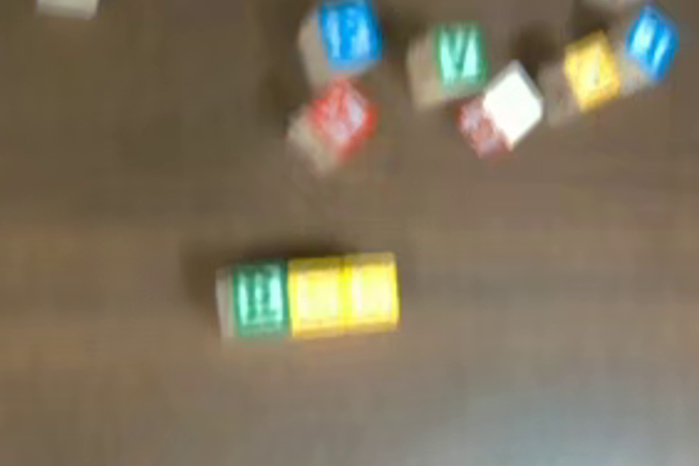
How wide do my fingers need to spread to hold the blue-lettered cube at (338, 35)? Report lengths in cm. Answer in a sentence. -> The width across the blue-lettered cube at (338, 35) works out to 4 cm.
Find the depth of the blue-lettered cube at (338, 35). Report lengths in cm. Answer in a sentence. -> The camera's distance to the blue-lettered cube at (338, 35) comes out to 42 cm.
